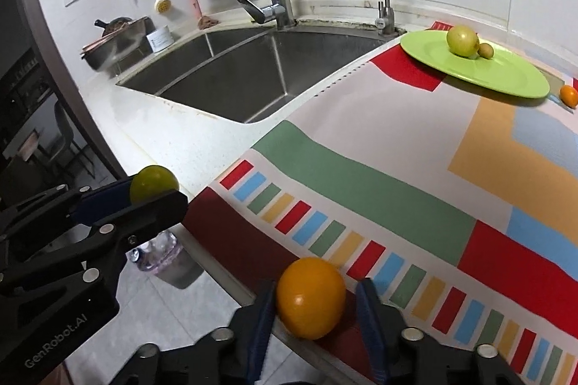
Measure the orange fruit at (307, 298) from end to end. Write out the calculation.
Physical size ≈ 3.0 cm
Edges: (277, 298), (346, 298)
Size in pixels = 346 − 277 = 69 px
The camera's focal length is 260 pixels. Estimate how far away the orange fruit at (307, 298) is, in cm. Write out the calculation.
Distance from the camera = focal length × physical size / size in pixels = 260 × 3.0 / 69 = 11.3 cm
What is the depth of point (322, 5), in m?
0.496
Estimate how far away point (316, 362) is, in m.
0.113
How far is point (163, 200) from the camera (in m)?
0.110
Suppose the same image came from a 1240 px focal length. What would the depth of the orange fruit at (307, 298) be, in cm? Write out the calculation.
Distance from the camera = focal length × physical size / size in pixels = 1240 × 3.0 / 69 = 53.9 cm
